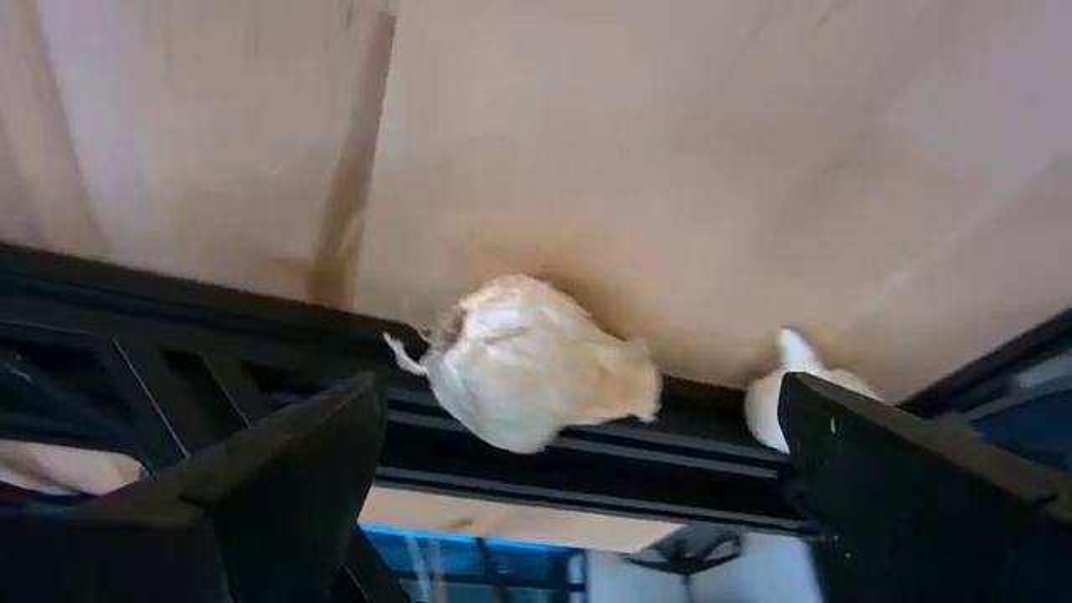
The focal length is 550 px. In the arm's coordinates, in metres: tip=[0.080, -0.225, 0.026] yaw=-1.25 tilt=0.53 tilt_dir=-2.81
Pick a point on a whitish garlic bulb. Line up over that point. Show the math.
Whitish garlic bulb: at (533, 364)
Where the gripper would land: (579, 261)
Error right in the picture ≈ -0.012 m
Error up in the picture ≈ -0.007 m
Picture right, in the arm's axes = (cos(yaw), sin(yaw)) = (cos(-1.25), sin(-1.25)) = (0.315, -0.949)
Picture up, in the arm's axes = (-sin(yaw), cos(yaw)) = (0.949, 0.315)
Move = error right × picture right + error up × picture up = -0.012 × (0.315, -0.949) + (-0.007) × (0.949, 0.315) = (-0.010, 0.009) m
New position = tip + move = (0.080, -0.225) + (-0.010, 0.009) = (0.070, -0.216) m
Length of the move = √((-0.010)² + 0.009²) = 0.013 m
Lined up before the move (within 0.02 m)? 0.013 < 0.02, so yes
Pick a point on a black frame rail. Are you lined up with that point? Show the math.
Black frame rail: at (201, 319)
Where the gripper would land: (579, 261)
Error right in the picture ≈ -0.096 m
Error up in the picture ≈ -0.009 m
Picture right, in the arm's axes = (cos(yaw), sin(yaw)) = (cos(-1.25), sin(-1.25)) = (0.315, -0.949)
Picture up, in the arm's axes = (-sin(yaw), cos(yaw)) = (0.949, 0.315)
Move = error right × picture right + error up × picture up = -0.096 × (0.315, -0.949) + (-0.009) × (0.949, 0.315) = (-0.039, 0.088) m
New position = tip + move = (0.080, -0.225) + (-0.039, 0.088) = (0.041, -0.137) m
Length of the move = √((-0.039)² + 0.088²) = 0.096 m
Lined up (within 0.02 m)? 0.096 ≥ 0.02, so no
